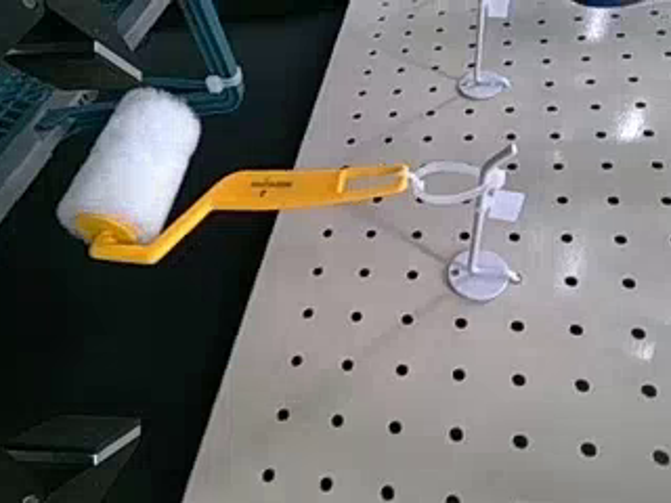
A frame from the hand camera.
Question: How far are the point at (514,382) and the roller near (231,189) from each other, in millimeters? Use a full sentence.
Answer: Between the point at (514,382) and the roller near (231,189), the distance is 166 mm.

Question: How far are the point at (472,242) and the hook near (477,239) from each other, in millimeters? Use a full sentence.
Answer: Between the point at (472,242) and the hook near (477,239), the distance is 4 mm.

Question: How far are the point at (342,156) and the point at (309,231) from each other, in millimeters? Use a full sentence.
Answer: Between the point at (342,156) and the point at (309,231), the distance is 71 mm.

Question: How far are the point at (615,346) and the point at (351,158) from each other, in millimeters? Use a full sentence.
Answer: Between the point at (615,346) and the point at (351,158), the distance is 208 mm.

